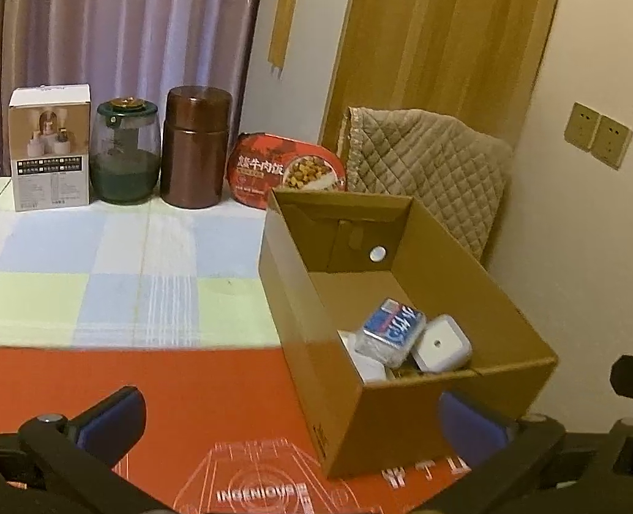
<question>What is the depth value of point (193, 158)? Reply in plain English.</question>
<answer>Along the camera's viewing axis, point (193, 158) is 721 mm out.</answer>
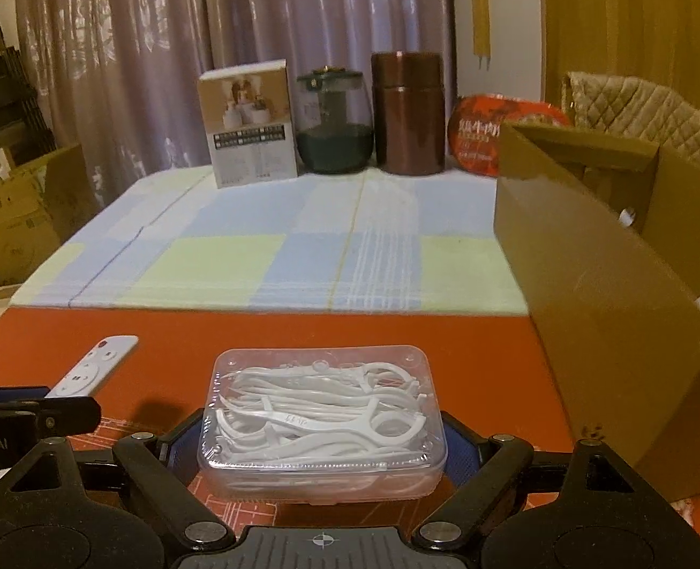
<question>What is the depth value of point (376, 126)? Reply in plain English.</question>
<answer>Along the camera's viewing axis, point (376, 126) is 594 mm out.</answer>
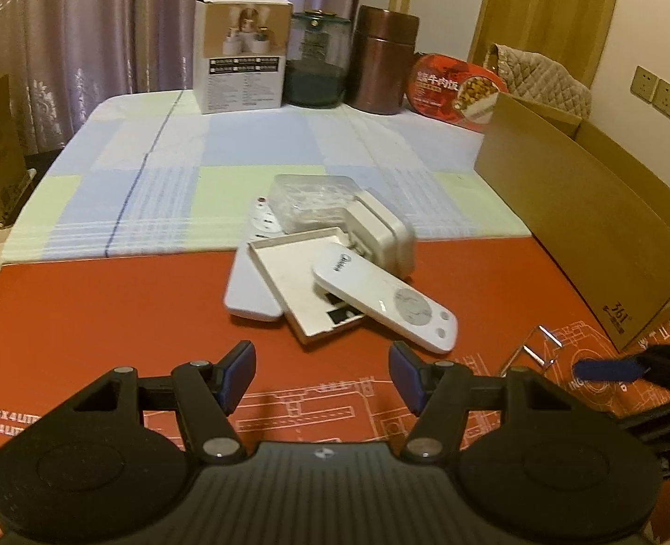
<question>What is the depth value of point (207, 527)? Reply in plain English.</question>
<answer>Along the camera's viewing axis, point (207, 527) is 40 mm out.</answer>
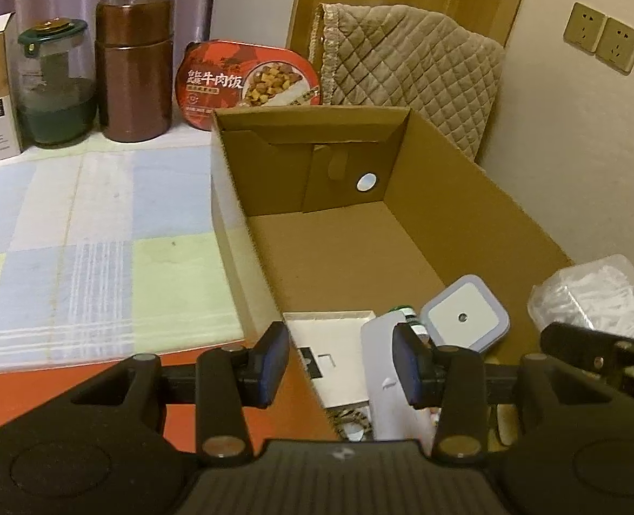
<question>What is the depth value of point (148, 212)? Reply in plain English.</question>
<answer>Along the camera's viewing axis, point (148, 212) is 414 mm out.</answer>
